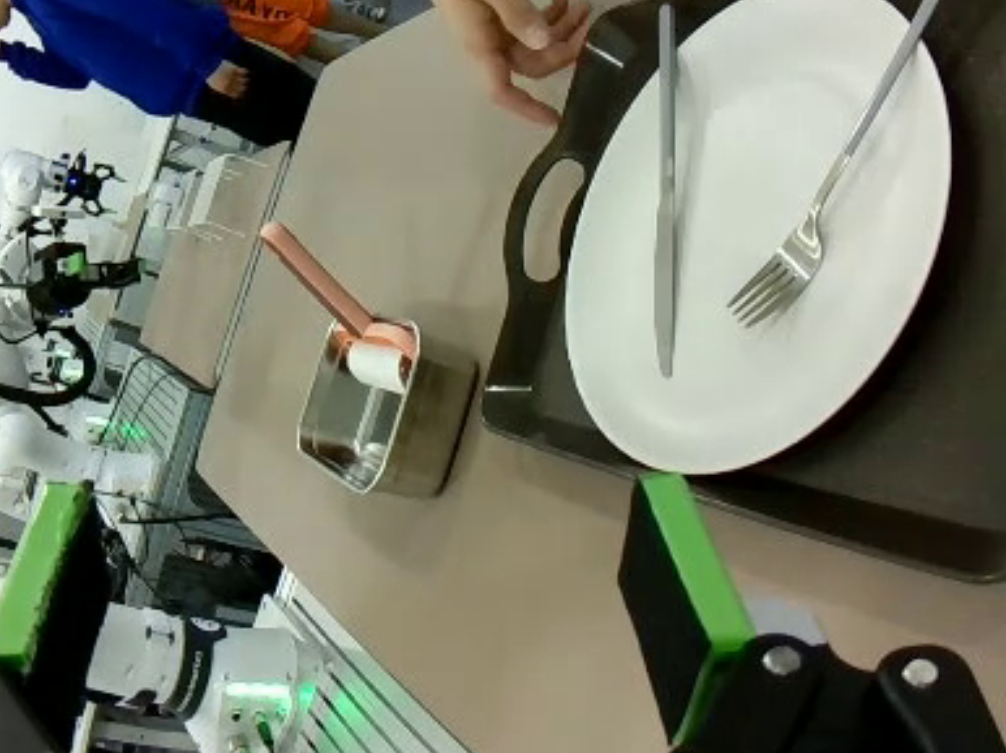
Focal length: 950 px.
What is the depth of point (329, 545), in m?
0.788
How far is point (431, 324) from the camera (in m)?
0.763
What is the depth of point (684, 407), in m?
0.446
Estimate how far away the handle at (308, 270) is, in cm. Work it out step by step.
Actual size ≈ 10.9 cm
Opposite edges: (266, 225), (365, 329)
Apparent size = √((365 − 266)² + (329 − 225)²) = 144 px
Depth = focal length × actual size / apparent size = 950 × 10.9 / 144 = 71.9 cm
